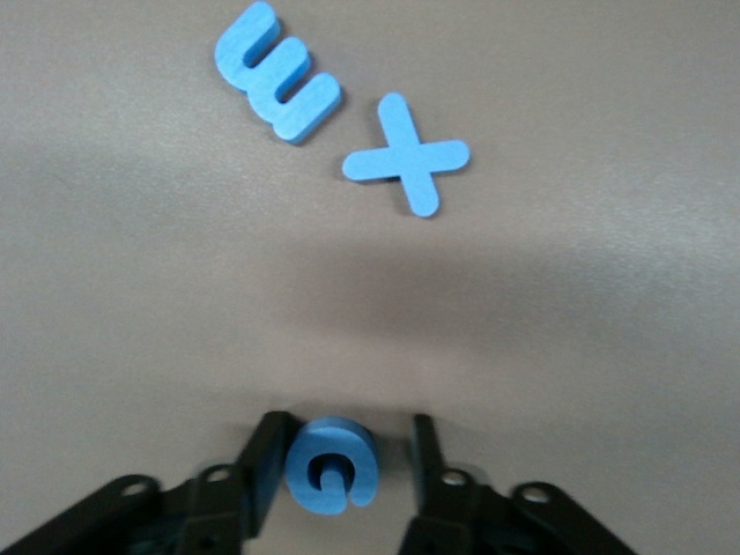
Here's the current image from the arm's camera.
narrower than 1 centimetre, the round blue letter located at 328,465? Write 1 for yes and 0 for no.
0
